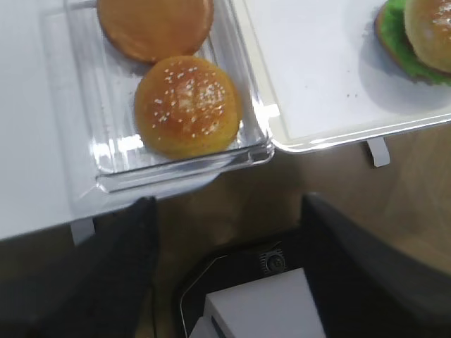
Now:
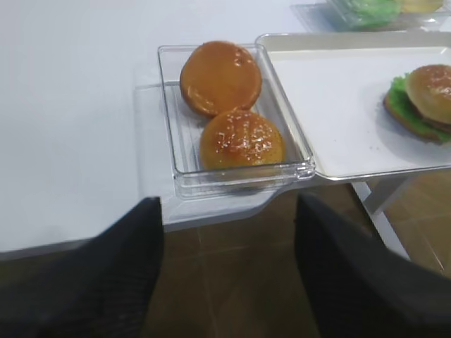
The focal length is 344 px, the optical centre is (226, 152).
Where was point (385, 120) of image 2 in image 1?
[372, 50]
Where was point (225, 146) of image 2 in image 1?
[164, 119]
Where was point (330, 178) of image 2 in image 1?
[293, 150]
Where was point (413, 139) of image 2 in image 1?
[401, 78]
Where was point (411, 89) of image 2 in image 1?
[410, 22]
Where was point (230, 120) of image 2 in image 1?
[169, 79]
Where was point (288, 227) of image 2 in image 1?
hidden
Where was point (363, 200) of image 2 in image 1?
hidden
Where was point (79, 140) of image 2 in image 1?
out of view
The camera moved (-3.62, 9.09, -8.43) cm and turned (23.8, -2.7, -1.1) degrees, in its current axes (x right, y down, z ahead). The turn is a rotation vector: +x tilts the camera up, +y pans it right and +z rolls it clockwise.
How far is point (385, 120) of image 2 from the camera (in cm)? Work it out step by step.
Same point in image 1: (372, 50)
Lens distortion: small
Without the rotation = (372, 50) rotated by (-23.8, 2.7, 1.1) degrees = (387, 198)
Parallax in y = 198 − 120 = 78 px
Pixels from centre = 198 − 152 = 46 px
Depth = (focal length × move down − pixels from centre × move ahead) / parallax = (344 × 9.09 − 46 × (-8.43)) / 78 = (3126.96 − (-387.78)) / 78 = 3514.74 / 78 = 45.1 cm
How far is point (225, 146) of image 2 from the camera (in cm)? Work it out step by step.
Same point in image 1: (164, 119)
Lens distortion: small
Without the rotation = (164, 119) rotated by (-23.8, 2.7, 1.1) degrees = (178, 264)
Parallax in y = 264 − 146 = 118 px
Pixels from centre = 264 − 152 = 112 px
Depth = (focal length × move down − pixels from centre × move ahead) / parallax = (344 × 9.09 − 112 × (-8.43)) / 118 = (3126.96 − (-944.16)) / 118 = 4071.12 / 118 = 34.5 cm
